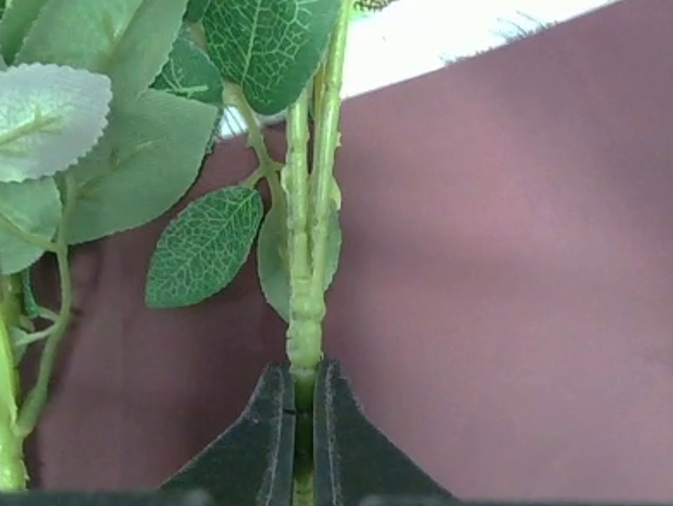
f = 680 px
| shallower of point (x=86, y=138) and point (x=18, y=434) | point (x=86, y=138) |
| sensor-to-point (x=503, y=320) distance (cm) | 16 |
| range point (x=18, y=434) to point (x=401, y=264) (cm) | 9 |
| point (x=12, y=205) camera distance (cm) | 12 |
